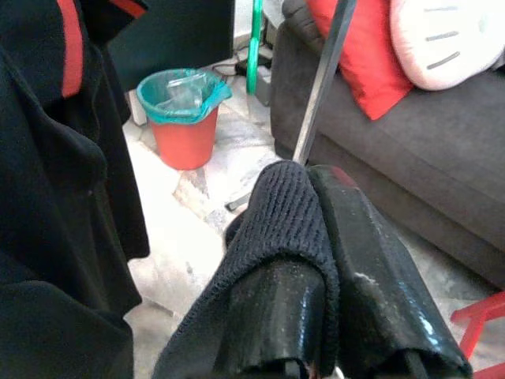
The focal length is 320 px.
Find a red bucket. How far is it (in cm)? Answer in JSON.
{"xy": [185, 145], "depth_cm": 96.6}
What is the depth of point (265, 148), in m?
1.164
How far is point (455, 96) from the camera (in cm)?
69.7
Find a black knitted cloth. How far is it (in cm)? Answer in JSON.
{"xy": [282, 224], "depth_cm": 6.1}
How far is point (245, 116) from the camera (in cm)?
128.2
